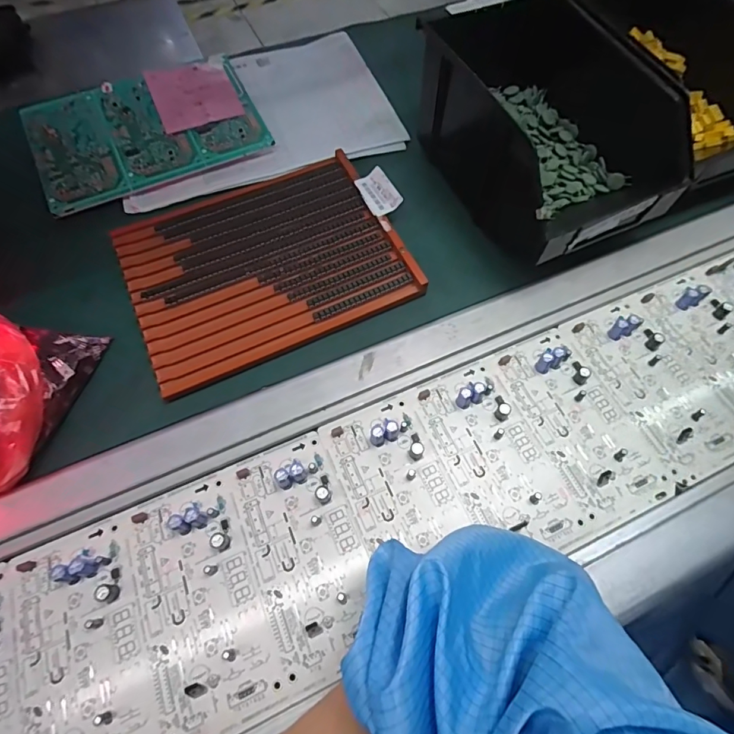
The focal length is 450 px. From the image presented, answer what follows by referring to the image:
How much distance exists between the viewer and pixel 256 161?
1.517ft

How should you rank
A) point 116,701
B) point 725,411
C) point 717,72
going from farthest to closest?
point 717,72 → point 725,411 → point 116,701

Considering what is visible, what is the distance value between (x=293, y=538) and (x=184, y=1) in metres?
1.960

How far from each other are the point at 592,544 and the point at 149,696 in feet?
0.990

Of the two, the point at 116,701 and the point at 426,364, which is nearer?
the point at 116,701

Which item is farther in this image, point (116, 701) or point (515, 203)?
point (515, 203)

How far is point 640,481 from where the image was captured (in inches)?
13.19

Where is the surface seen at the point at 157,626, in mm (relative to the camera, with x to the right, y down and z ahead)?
(-136, 168, 296)

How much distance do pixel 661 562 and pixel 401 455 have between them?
188 mm

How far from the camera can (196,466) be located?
0.339 metres

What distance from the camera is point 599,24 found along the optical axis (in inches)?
15.00

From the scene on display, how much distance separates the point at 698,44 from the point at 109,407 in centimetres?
65.4

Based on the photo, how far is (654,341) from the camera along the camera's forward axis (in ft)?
1.244

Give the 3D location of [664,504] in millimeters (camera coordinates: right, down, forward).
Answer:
(215, 100, 324)

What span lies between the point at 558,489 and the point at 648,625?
30.7 cm

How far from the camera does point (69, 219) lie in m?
0.423

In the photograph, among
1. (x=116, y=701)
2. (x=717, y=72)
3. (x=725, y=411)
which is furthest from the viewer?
(x=717, y=72)

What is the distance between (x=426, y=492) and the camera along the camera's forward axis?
1.100 feet

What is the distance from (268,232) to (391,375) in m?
0.180

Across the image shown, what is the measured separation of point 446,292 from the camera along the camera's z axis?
403 millimetres

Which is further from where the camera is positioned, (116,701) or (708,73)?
(708,73)

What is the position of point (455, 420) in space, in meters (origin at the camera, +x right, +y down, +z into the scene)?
(0.071, 0.043, 0.359)

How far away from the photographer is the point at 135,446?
1.132 feet
